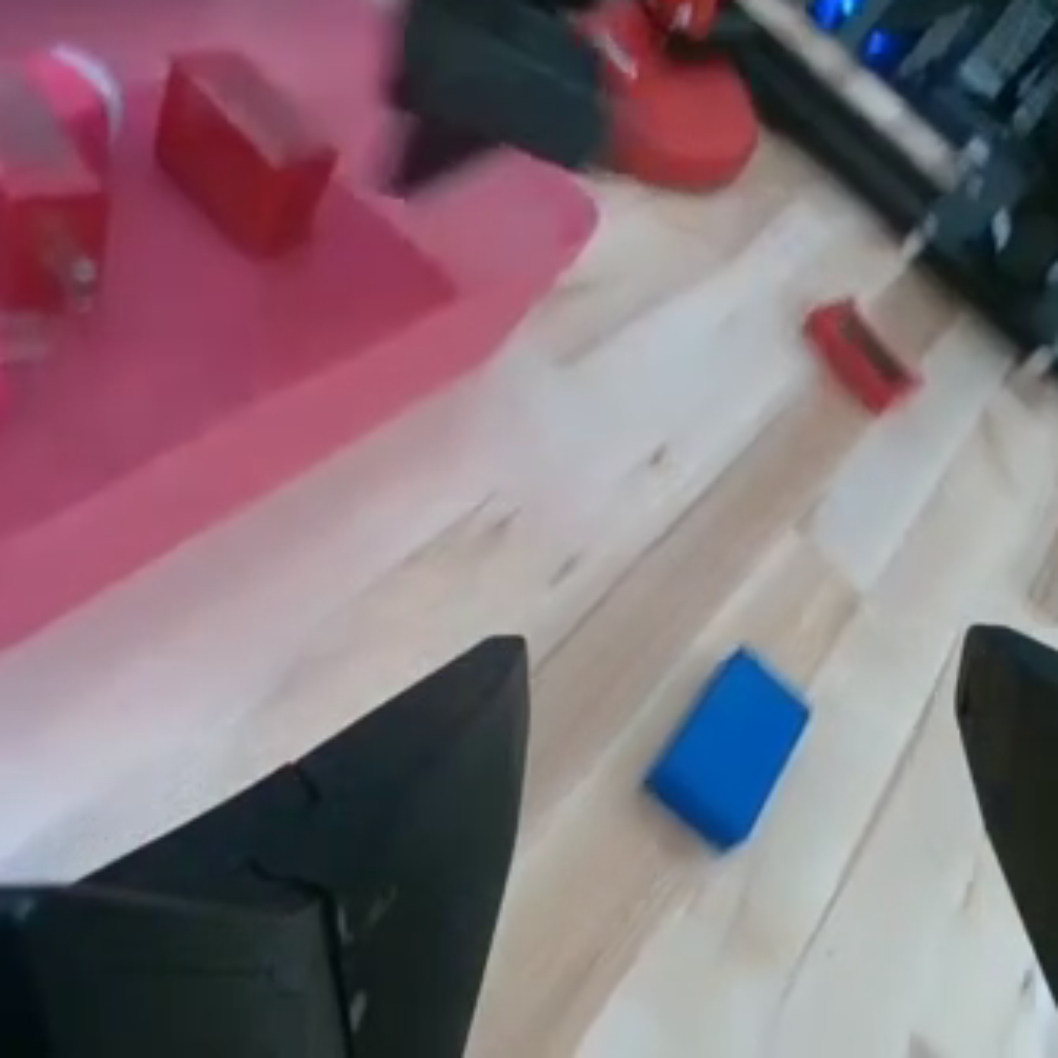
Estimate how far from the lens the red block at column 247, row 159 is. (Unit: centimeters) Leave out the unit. 35.3
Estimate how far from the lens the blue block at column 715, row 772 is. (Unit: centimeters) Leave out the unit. 32.5
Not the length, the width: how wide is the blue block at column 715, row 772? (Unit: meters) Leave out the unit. 0.037
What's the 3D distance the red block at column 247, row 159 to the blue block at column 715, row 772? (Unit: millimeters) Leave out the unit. 262
